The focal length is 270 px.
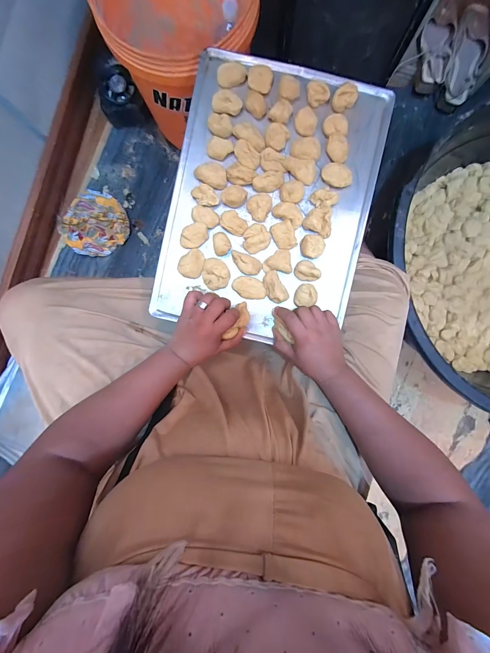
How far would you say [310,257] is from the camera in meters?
0.451

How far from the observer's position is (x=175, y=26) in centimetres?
65.9

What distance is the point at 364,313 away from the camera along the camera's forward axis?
1.539 ft

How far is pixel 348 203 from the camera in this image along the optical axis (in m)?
0.457

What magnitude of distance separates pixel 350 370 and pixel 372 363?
0.186 feet

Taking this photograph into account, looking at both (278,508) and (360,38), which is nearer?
(278,508)

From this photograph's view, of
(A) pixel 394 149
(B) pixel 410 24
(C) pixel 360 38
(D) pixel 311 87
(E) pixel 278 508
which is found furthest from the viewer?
(A) pixel 394 149

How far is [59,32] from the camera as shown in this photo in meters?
0.620

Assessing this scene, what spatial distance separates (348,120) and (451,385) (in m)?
0.535

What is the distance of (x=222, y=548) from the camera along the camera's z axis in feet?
0.641

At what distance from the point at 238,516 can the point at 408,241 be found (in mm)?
800

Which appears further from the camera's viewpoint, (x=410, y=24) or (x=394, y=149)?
(x=394, y=149)

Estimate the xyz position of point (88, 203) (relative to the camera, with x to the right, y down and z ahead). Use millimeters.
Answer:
(-456, -359, 780)

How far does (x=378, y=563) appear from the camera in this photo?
21.9 centimetres

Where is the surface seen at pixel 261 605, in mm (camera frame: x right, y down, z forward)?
(10, 174, 167)

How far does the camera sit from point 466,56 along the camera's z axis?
713mm

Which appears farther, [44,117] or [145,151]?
[145,151]

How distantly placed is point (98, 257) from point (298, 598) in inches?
34.44

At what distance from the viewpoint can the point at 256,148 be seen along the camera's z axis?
0.445 metres

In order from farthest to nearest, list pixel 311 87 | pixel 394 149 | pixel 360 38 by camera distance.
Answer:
pixel 394 149
pixel 360 38
pixel 311 87

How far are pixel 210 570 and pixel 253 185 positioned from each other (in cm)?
48.7

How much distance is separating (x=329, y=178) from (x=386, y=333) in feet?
0.908

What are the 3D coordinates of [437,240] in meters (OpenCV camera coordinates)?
(0.533, -0.239, 0.742)
